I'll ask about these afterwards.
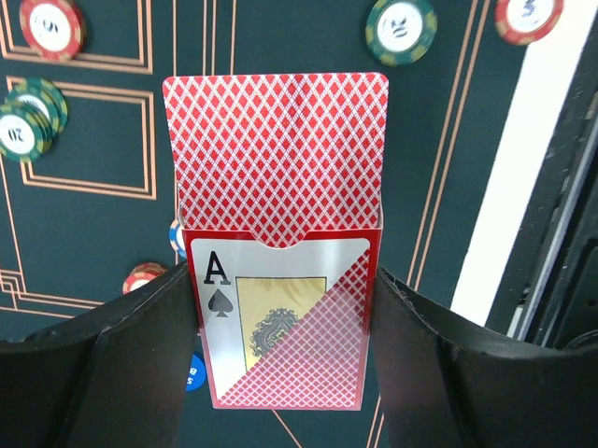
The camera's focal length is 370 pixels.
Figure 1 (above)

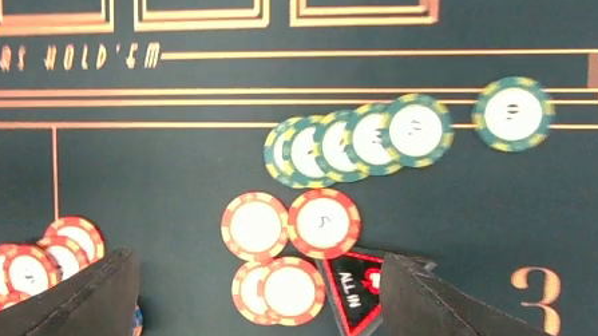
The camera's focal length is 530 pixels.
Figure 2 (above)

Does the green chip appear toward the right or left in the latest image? right
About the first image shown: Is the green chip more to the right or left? right
